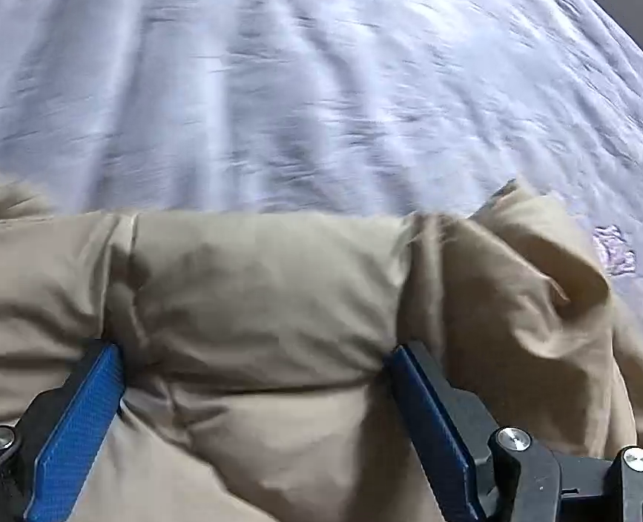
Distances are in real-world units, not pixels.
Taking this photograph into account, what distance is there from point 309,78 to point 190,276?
0.605ft

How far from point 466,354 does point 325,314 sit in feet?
0.128

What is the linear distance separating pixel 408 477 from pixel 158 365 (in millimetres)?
70

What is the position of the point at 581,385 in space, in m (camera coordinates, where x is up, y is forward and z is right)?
(-0.032, 0.099, 0.066)

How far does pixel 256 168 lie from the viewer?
0.221 m

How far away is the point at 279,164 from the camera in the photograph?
226mm

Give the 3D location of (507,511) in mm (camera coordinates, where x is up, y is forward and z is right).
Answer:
(-40, 61, 31)

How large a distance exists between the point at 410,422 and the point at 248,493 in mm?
43

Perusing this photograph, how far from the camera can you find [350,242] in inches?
4.76

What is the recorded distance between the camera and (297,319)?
11.3 cm

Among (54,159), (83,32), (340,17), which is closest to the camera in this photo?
(54,159)

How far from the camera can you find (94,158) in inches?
7.62

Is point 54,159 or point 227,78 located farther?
point 227,78

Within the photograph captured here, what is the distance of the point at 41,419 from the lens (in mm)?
73

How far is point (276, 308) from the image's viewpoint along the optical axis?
11.3 centimetres

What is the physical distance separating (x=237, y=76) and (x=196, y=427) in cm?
19.6

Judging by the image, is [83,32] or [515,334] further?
[83,32]

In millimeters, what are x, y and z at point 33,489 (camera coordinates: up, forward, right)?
(-39, 58, -45)

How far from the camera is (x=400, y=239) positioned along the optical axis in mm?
124

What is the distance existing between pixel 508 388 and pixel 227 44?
23.6 centimetres

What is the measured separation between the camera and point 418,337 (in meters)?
0.118

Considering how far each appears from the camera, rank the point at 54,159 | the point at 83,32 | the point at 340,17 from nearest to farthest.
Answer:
the point at 54,159, the point at 83,32, the point at 340,17
